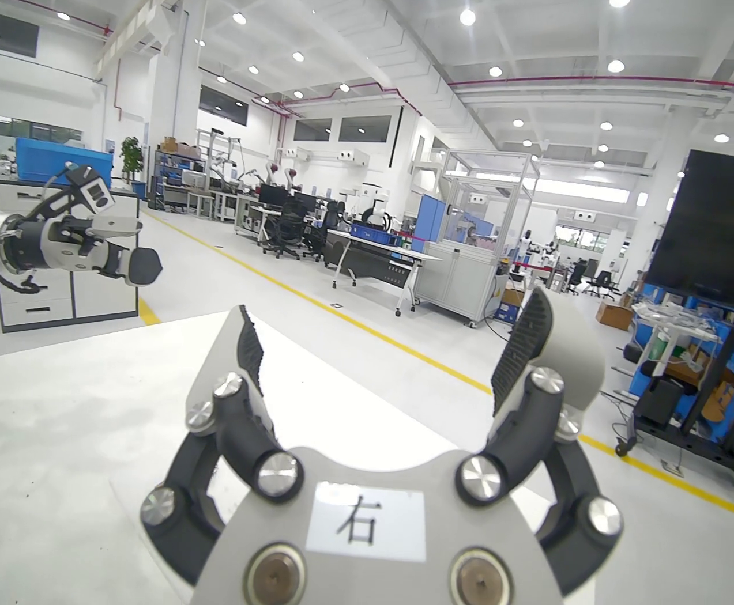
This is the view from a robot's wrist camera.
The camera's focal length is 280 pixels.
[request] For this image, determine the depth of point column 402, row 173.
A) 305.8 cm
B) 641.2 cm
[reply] B
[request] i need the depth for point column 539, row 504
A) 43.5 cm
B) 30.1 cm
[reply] A
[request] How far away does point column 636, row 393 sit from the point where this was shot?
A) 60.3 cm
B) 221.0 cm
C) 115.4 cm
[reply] B
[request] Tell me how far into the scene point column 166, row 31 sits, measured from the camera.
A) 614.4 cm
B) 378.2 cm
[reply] B
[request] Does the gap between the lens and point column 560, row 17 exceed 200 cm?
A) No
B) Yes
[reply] B
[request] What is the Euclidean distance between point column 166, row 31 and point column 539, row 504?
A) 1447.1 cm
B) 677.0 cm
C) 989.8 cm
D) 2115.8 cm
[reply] B
